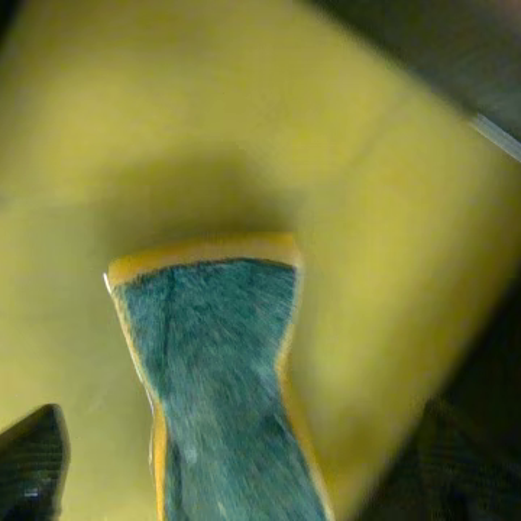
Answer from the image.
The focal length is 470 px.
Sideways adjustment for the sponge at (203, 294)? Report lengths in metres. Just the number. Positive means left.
+0.011
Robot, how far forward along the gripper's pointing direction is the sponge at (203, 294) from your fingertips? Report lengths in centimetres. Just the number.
3.7
